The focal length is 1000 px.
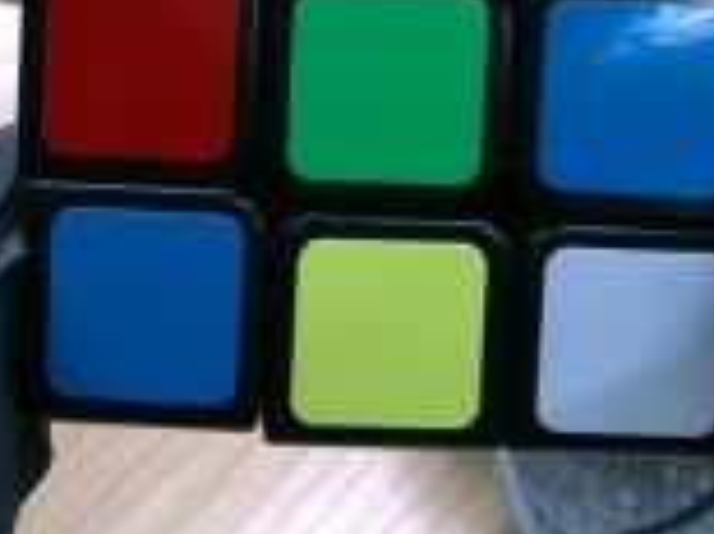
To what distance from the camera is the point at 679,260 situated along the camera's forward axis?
86 mm

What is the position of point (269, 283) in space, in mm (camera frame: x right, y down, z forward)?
(-8, 1, 84)

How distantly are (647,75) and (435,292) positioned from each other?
0.025 m

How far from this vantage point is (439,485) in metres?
0.246

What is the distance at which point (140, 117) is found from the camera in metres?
0.082

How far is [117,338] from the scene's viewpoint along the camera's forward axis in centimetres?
8.4

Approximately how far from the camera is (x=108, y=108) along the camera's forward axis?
3.21 inches

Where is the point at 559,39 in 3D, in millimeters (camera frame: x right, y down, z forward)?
(16, -19, 82)

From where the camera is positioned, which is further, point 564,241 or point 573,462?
point 573,462

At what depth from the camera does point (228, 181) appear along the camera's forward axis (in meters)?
0.083

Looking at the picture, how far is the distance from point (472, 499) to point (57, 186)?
180 mm

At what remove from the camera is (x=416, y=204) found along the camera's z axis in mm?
85

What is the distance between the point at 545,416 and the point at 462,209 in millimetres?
19

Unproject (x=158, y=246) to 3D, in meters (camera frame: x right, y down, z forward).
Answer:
(-0.017, -0.002, 0.083)

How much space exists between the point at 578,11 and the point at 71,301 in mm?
48

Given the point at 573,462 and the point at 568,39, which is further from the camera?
the point at 573,462

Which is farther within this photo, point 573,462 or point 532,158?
point 573,462

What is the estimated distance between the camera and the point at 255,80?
0.082m

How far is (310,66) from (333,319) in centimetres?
2.1

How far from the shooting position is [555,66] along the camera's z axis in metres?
0.083
